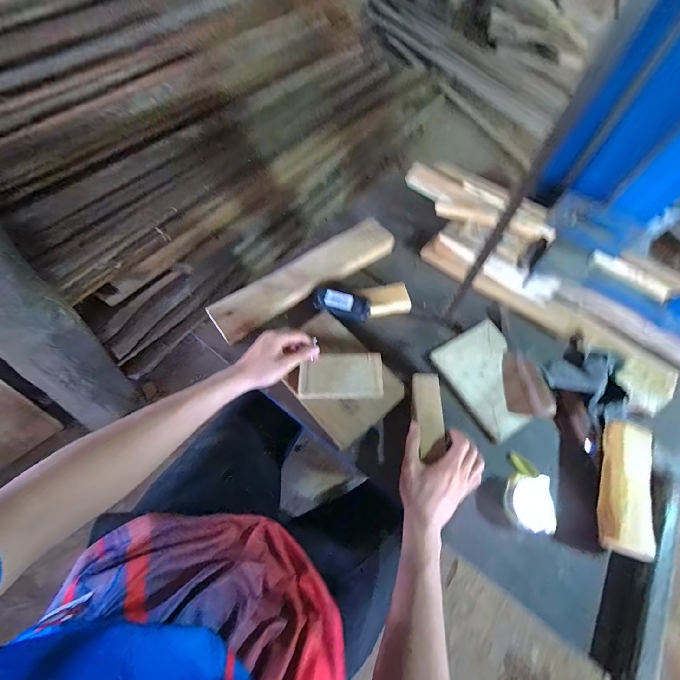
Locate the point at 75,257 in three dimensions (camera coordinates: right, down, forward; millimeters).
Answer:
(-879, -274, 1086)

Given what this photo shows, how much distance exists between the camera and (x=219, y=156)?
130.2cm

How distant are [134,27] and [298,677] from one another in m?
1.71

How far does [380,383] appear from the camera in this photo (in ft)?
1.73

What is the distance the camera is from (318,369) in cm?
53.7

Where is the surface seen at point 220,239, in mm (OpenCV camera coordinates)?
(-492, -415, 1348)

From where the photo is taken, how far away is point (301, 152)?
1543 mm

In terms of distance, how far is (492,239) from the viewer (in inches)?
16.81

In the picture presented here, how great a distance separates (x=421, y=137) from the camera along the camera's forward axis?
2.10 meters

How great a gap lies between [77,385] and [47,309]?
27.2 centimetres

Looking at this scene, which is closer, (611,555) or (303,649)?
(303,649)

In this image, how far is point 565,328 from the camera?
0.66 m

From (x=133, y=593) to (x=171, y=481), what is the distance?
154 millimetres

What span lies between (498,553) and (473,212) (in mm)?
611

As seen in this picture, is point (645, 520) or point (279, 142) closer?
point (645, 520)

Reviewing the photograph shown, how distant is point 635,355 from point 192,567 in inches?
30.94

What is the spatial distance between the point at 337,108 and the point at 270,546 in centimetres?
182.0

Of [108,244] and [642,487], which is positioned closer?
[642,487]

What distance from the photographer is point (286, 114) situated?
1.45 meters

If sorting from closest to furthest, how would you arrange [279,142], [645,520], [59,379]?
[645,520] → [59,379] → [279,142]

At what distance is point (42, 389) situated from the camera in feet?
3.61

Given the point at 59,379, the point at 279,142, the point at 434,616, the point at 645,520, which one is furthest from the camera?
the point at 279,142

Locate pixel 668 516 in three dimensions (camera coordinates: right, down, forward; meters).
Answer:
(0.484, 0.260, 0.481)
